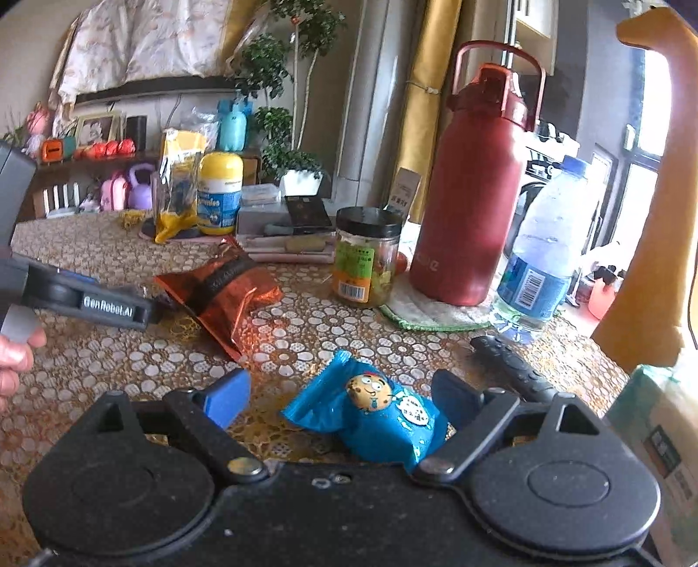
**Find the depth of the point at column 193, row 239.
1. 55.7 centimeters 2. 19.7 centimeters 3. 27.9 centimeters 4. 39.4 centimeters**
4

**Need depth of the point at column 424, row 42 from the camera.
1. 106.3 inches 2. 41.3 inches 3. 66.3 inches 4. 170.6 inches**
2

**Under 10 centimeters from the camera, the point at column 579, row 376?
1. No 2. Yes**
1

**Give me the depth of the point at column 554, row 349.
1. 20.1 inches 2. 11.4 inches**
2

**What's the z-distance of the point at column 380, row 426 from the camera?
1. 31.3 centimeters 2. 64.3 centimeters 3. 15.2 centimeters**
3

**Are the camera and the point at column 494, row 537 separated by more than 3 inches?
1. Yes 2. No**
2

